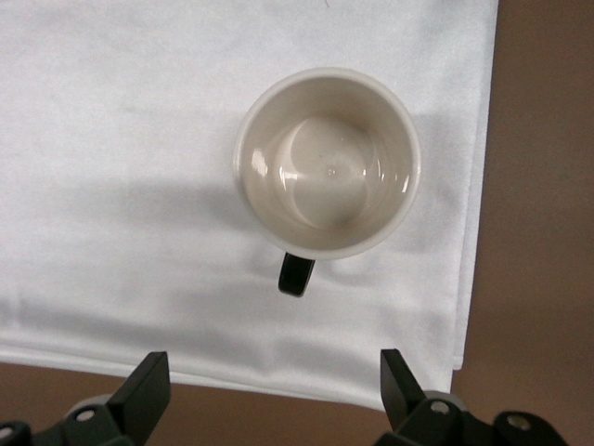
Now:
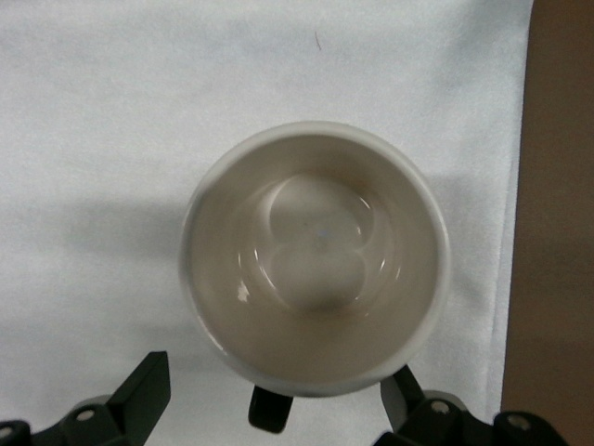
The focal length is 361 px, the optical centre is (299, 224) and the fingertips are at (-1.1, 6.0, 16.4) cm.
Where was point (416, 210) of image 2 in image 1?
[403, 139]
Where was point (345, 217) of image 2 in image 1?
[351, 150]
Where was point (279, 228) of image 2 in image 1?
[299, 160]
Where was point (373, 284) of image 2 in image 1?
[373, 202]
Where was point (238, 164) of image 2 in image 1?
[267, 106]
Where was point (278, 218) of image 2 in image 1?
[298, 152]
